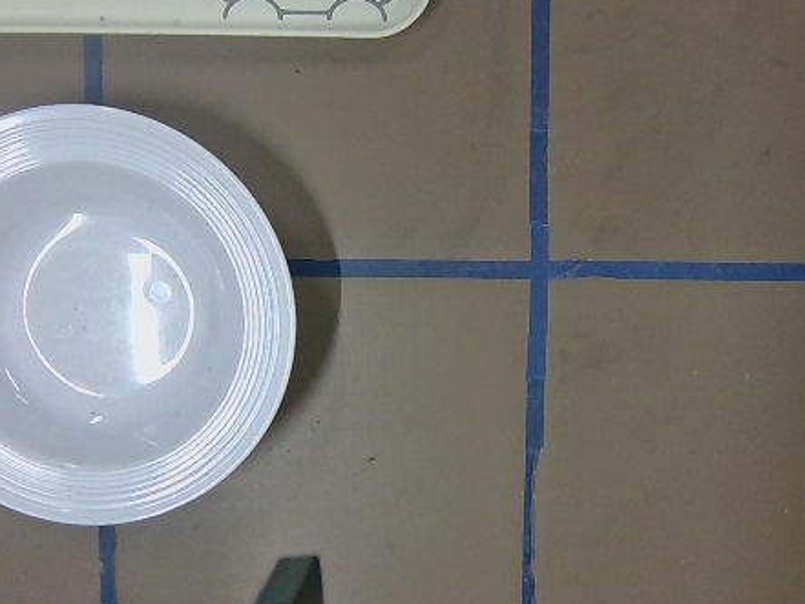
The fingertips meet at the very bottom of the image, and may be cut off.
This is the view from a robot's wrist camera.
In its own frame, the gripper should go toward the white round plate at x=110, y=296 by 23.5cm to the left and 1.2cm up.
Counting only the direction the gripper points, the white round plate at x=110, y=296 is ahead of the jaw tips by 30.9cm.
